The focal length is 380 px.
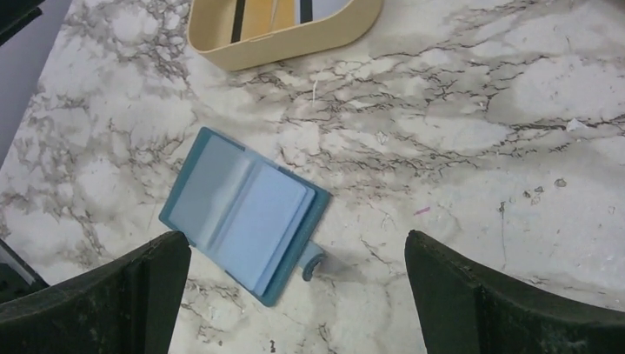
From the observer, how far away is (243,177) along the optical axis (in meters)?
0.34

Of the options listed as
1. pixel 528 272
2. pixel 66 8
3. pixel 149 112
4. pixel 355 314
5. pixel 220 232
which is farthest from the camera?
pixel 66 8

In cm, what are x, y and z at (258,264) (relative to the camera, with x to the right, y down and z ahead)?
(-4.4, 7.2, 30.8)

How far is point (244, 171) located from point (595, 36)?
0.27 metres

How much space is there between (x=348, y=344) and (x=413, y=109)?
179mm

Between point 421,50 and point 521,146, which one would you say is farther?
point 421,50

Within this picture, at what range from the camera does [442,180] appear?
0.26m

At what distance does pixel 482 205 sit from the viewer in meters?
0.25

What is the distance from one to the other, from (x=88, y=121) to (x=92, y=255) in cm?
18.9

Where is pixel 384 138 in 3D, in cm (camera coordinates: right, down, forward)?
(5.5, -2.9, 29.1)

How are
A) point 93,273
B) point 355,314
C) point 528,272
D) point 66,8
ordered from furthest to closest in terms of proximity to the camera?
point 66,8 → point 355,314 → point 528,272 → point 93,273

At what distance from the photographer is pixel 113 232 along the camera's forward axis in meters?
0.42

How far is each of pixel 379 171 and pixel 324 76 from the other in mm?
105

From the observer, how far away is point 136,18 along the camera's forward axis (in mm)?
511

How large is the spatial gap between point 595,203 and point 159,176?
0.38 m

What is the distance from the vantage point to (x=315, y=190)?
0.997ft

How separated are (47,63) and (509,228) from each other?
0.71 metres

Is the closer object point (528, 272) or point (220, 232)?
point (528, 272)

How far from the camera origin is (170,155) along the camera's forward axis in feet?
1.33

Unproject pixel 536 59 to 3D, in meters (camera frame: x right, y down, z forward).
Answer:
(0.149, -0.078, 0.254)

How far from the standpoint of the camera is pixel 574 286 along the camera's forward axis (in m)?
0.21

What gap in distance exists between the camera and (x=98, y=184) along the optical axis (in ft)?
1.50
